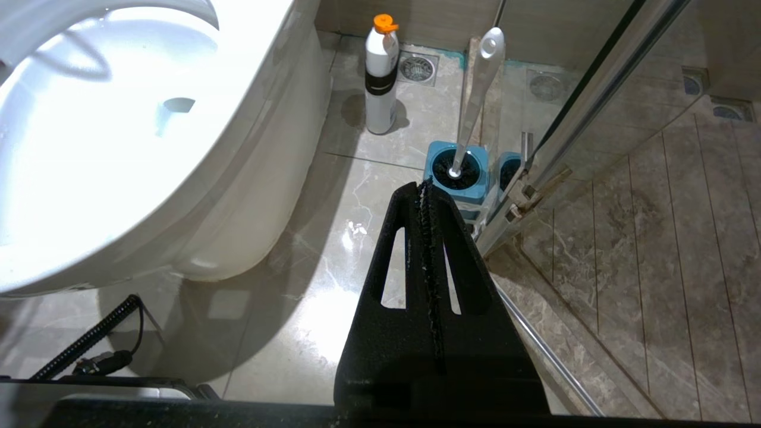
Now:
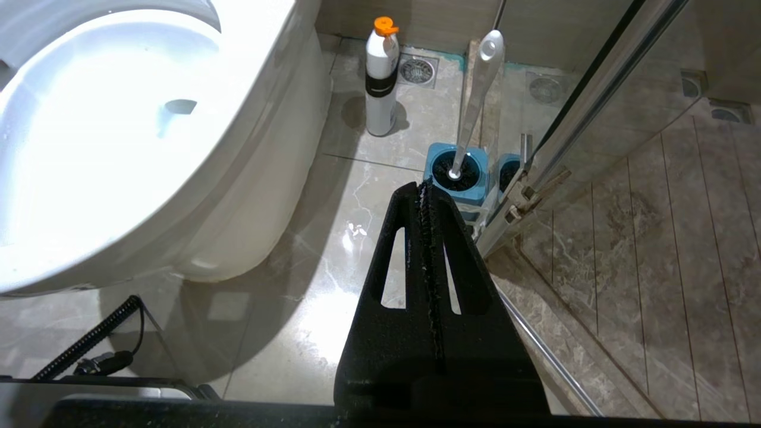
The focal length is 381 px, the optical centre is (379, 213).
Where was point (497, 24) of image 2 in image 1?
[498, 22]
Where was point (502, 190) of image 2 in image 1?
[502, 189]
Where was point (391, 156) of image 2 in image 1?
[391, 154]
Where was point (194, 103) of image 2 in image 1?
[192, 102]
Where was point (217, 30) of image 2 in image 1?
[216, 27]
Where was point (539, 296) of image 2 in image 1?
[540, 295]
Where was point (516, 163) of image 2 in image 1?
[516, 161]
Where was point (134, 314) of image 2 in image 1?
[133, 313]
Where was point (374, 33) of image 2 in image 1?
[374, 31]
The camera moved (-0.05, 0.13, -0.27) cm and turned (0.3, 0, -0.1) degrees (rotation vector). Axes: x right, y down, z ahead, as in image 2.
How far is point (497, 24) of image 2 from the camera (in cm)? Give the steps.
In image 1: (498, 22)
Lens distortion: small
With the camera's turn undone = (498, 22) rotated by (-0.3, 0, 0.1) degrees = (498, 25)
Disparity in x = 498 - 497 = 1 px, too small to triangulate
Depth ≈ 82.5 cm
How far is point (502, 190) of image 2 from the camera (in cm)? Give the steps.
In image 1: (502, 189)
Lens distortion: small
With the camera's turn undone = (502, 189) rotated by (-0.3, 0, 0.1) degrees = (502, 191)
Disparity in y = 191 - 190 = 1 px, too small to triangulate
Depth ≈ 52.1 cm
